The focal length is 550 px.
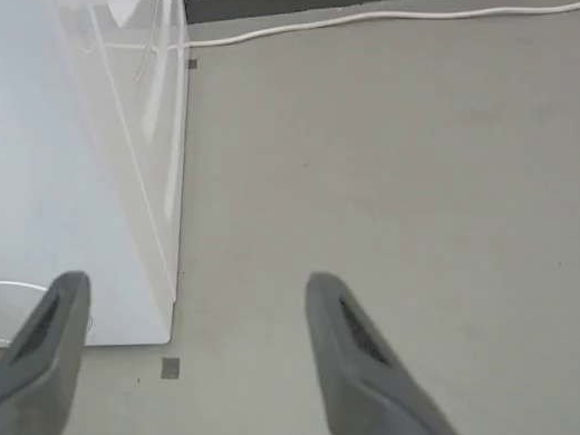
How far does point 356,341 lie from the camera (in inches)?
3.77

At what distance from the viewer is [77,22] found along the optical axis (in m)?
0.251

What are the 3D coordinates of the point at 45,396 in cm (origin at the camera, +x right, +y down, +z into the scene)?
(-3.6, 2.7, 7.5)

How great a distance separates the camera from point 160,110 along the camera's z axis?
1.608 ft

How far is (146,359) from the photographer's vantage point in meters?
0.487

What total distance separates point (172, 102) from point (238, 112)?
0.441ft

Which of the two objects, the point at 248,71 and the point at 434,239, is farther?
the point at 248,71

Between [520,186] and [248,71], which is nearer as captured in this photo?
[520,186]

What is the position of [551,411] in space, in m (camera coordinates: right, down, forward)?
(0.207, 0.156, 0.473)

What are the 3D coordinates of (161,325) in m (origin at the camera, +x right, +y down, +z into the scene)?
(-0.106, 0.088, 0.435)

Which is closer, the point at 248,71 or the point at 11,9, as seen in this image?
the point at 11,9

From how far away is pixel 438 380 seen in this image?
48.5 centimetres

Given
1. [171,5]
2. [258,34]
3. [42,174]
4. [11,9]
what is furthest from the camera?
[258,34]

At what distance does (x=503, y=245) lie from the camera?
574mm

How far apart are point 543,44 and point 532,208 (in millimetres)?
262

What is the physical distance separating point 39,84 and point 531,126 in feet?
1.877

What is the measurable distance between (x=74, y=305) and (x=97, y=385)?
0.425m

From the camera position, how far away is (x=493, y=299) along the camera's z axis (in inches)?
21.13

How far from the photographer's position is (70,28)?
242mm

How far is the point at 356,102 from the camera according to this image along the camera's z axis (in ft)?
2.296

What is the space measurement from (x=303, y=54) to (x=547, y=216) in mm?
355

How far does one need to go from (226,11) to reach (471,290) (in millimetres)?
510

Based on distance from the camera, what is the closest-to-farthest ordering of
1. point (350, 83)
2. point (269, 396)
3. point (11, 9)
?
point (11, 9)
point (269, 396)
point (350, 83)
